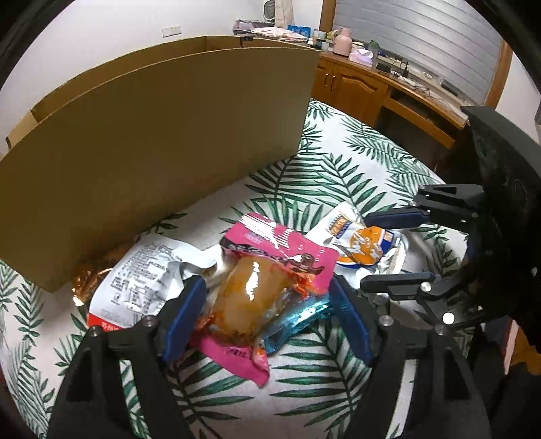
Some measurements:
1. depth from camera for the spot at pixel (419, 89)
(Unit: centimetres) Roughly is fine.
90 centimetres, roughly.
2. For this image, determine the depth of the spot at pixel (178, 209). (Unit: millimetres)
The camera is 169 millimetres from the spot at pixel (178, 209).
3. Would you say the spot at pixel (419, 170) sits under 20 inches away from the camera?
Yep.
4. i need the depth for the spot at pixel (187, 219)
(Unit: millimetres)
It's about 167 millimetres away.
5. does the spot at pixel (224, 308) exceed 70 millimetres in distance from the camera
Yep.
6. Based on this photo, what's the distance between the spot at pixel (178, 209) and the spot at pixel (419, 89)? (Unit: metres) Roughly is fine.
Around 1.60 metres, point to point.
